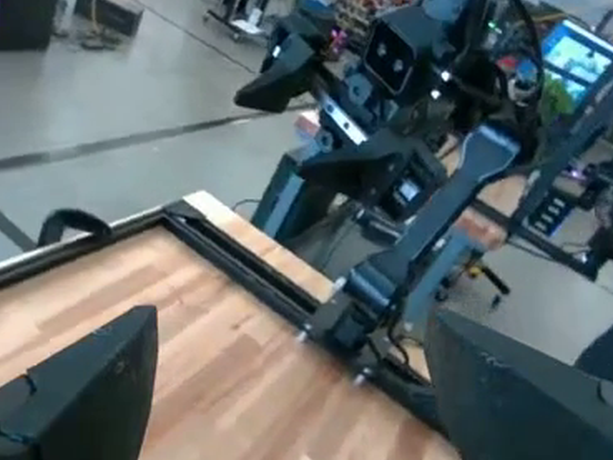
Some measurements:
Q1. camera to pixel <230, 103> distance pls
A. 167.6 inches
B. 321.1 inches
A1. A.

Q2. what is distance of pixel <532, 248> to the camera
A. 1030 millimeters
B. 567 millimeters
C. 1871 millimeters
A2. C.

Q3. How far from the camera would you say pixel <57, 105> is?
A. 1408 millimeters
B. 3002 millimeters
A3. B.

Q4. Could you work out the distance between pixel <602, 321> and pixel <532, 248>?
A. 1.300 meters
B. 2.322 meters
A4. B.

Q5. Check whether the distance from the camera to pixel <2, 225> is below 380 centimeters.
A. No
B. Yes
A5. B.

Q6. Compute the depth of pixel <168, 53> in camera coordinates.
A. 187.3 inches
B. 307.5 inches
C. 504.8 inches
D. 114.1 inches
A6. A.

